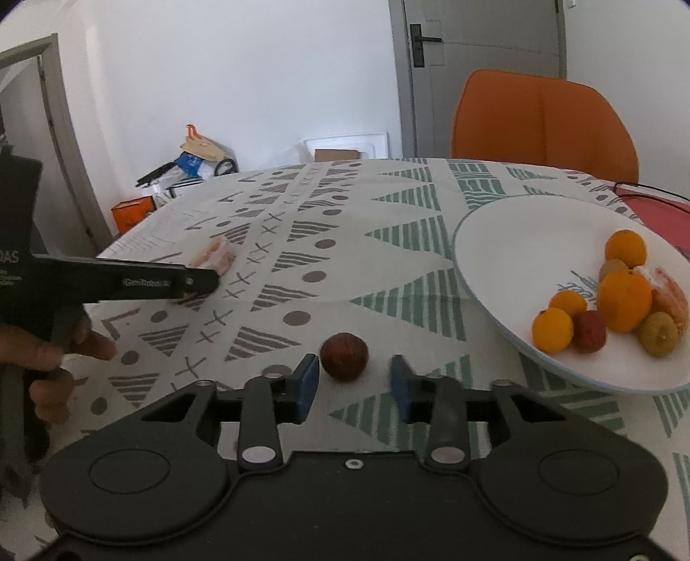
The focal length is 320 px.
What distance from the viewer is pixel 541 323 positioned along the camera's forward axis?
152 mm

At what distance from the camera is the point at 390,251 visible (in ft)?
0.859

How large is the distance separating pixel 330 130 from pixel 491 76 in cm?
117.7

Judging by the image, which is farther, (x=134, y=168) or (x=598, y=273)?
(x=134, y=168)

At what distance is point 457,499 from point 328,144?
178.1 cm

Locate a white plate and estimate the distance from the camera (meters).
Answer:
(497, 259), 0.212 meters

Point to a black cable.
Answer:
(647, 187)

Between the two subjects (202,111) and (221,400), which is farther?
(202,111)

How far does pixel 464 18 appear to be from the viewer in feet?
3.545

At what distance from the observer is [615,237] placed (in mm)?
188

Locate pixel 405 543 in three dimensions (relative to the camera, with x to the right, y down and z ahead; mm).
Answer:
(7, 38, 35)

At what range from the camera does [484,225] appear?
222mm

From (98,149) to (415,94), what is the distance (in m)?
2.403

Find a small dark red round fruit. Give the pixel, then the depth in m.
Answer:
(345, 356), 0.162 m

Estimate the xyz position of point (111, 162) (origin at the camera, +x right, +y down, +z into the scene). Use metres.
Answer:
(-1.971, -0.998, 1.915)

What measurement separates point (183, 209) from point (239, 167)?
157.4 cm

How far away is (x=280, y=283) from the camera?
250 millimetres

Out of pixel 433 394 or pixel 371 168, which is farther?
pixel 371 168

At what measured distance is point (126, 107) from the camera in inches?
63.85

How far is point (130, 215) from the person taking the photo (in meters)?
2.008
